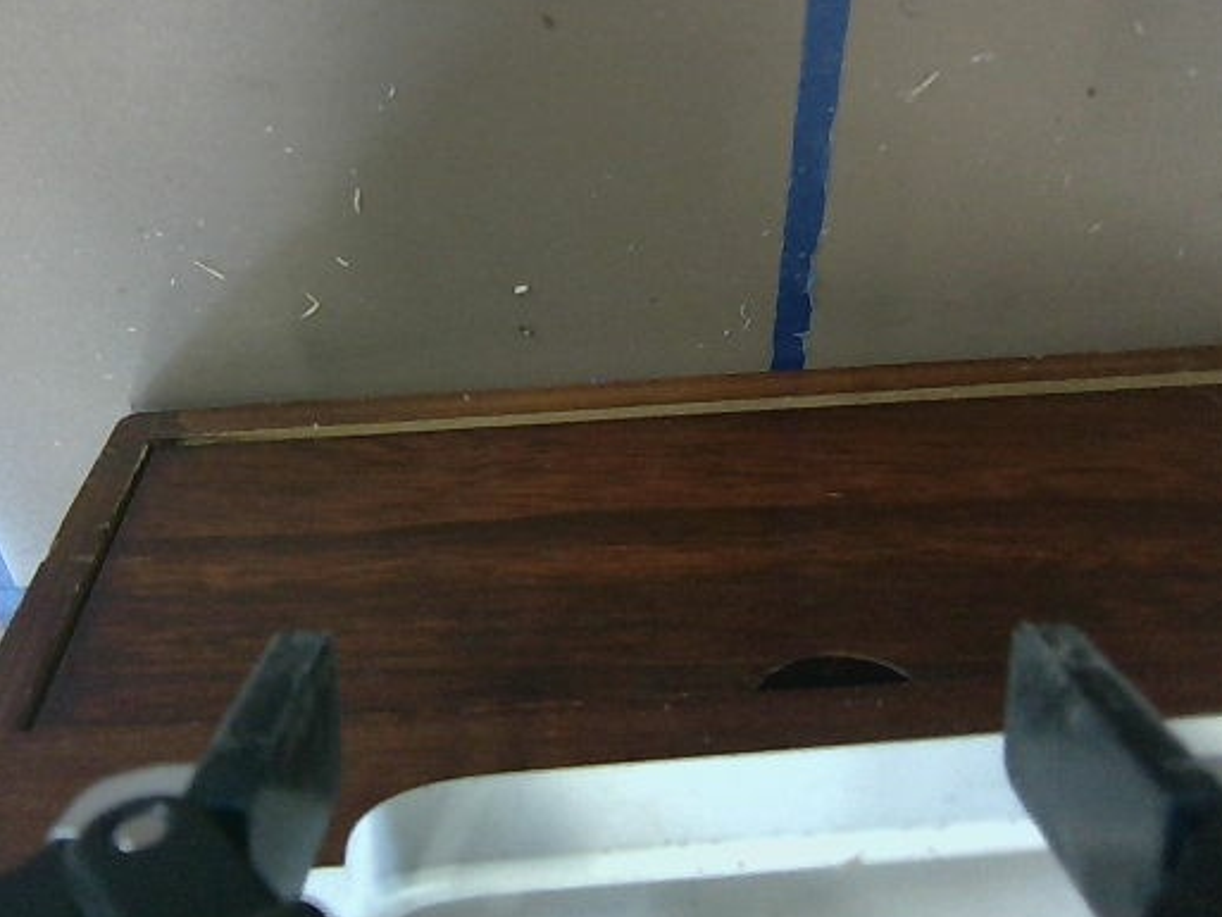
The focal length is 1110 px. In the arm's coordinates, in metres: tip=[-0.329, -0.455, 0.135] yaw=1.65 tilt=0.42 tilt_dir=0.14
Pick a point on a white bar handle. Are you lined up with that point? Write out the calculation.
White bar handle: pixel (761, 849)
Where the gripper would land: (627, 193)
Gap right in the picture ≈ 0.019 m
Gap up in the picture ≈ -0.068 m
Picture right, in the arm's axes = (cos(yaw), sin(yaw)) = (cos(1.65), sin(1.65)) = (-0.079, 0.997)
Picture up, in the arm's axes = (-sin(yaw), cos(yaw)) = (-0.997, -0.079)
Move = gap right · picture right + gap up · picture up = 0.019 · (-0.079, 0.997) + (-0.068) · (-0.997, -0.079) = (0.066, 0.024) m
New position = tip + move = (-0.329, -0.455) + (0.066, 0.024) = (-0.263, -0.431) m
Distance to move = √(0.066² + 0.024²) = 0.070 m
Lined up (within 0.02 m)? 0.070 ≥ 0.02, so no
